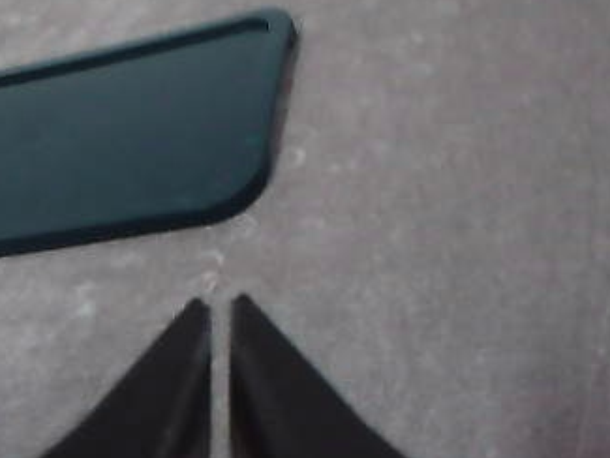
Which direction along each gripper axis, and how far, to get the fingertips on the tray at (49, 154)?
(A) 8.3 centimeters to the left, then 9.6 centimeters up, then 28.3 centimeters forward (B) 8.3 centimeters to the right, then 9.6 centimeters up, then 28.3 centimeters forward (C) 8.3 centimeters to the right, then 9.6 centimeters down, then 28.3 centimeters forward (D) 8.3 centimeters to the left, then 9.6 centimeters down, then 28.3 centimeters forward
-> D
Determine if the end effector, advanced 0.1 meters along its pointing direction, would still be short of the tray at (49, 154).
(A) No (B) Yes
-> B
